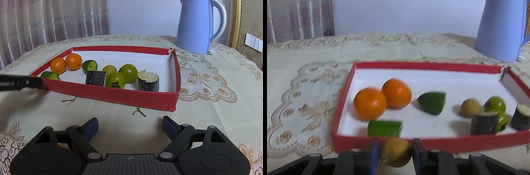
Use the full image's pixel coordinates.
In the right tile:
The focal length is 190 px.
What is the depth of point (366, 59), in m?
0.44
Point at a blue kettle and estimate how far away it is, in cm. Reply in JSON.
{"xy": [503, 23], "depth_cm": 45.9}
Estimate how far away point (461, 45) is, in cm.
58.3
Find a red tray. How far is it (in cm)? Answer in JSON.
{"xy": [440, 142], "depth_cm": 19.2}
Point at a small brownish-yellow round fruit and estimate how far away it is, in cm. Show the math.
Pixel: (396, 152)
Endpoints: (393, 167), (399, 138)
Size in the image = sqrt((399 - 393)**2 + (167 - 138)**2) = 30 px
True size ~ 2.2 cm
Depth = focal length * true size / size in the image = 190 * 2.2 / 30 = 13.9 cm
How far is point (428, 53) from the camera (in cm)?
49.0
